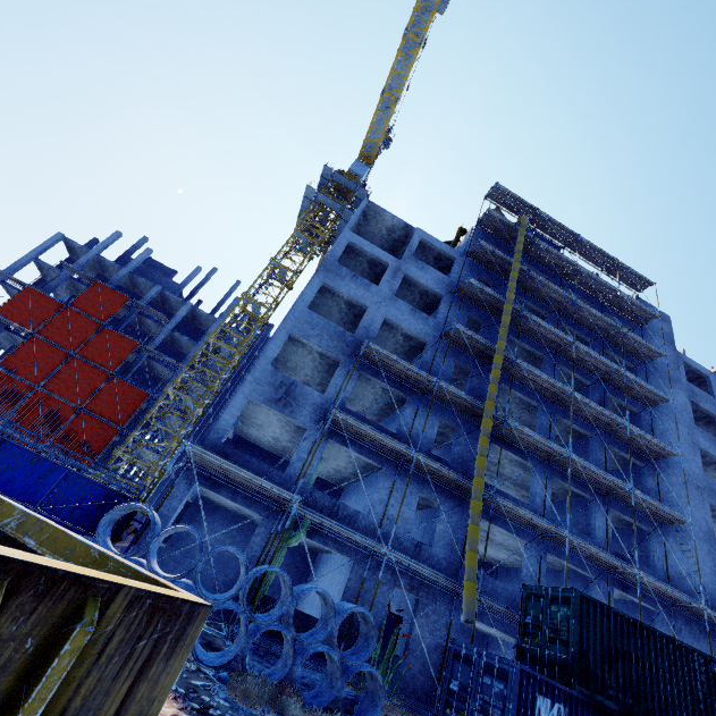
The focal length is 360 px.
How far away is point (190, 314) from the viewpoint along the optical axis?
4504cm

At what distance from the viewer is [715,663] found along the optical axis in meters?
11.9

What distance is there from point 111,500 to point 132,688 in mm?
10836

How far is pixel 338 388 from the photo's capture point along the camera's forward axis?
17.7 meters

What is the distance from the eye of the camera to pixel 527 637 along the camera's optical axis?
488 inches

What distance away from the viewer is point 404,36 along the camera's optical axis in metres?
35.6

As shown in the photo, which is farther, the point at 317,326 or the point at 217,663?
the point at 317,326

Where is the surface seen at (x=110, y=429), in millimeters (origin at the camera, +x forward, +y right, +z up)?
(32871, -22313, -6445)

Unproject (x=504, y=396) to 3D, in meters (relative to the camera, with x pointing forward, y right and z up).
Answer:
(23.21, 9.39, -2.47)

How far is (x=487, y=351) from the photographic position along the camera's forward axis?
68.3ft

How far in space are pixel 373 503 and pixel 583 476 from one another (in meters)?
12.3

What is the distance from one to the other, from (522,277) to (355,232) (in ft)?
41.0

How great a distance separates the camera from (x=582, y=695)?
10.7 m

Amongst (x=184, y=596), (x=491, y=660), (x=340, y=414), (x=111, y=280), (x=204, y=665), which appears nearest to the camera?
(x=184, y=596)

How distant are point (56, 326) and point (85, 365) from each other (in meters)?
5.12

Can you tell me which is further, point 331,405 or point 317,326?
point 317,326

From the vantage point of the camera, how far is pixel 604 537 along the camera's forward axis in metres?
19.1

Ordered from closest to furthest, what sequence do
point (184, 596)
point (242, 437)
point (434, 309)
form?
point (184, 596), point (242, 437), point (434, 309)

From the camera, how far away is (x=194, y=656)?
26.2ft

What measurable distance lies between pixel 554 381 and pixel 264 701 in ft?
64.4

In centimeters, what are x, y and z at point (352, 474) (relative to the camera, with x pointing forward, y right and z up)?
(2066, -31, -665)

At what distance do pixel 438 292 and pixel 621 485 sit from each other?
47.5 feet

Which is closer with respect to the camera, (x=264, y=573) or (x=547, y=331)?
(x=264, y=573)
